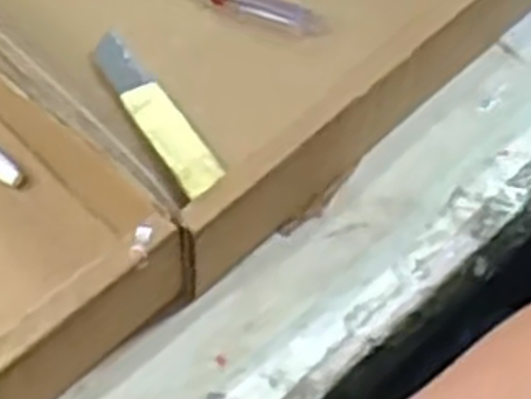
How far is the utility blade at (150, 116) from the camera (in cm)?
48.9
